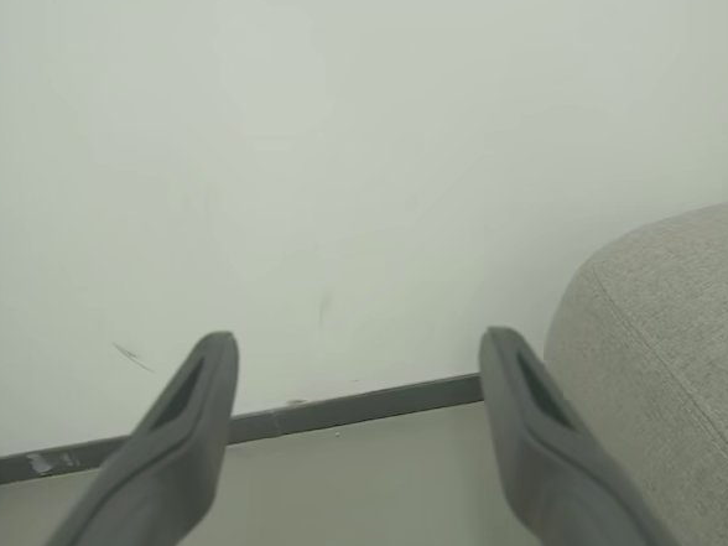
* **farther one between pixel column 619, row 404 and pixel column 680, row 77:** Pixel column 680, row 77.
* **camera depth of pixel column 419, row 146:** 0.715 metres.
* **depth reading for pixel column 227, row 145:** 0.706 metres.
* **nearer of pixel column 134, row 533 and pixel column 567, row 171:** Pixel column 134, row 533.
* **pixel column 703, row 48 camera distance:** 0.678 metres.
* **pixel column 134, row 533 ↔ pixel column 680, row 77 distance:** 0.753 metres.
